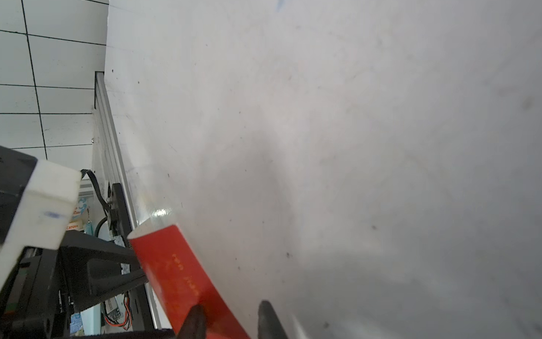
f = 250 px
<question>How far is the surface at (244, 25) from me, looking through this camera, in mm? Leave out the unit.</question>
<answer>104</answer>
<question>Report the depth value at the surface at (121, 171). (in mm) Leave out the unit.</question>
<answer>306</answer>
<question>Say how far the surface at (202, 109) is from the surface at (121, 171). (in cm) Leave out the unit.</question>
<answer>24.0</answer>
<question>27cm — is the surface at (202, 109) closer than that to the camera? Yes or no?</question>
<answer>yes</answer>
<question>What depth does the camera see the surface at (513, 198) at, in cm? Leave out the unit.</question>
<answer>5.4</answer>
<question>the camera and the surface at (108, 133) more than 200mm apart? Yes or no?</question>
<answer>yes</answer>
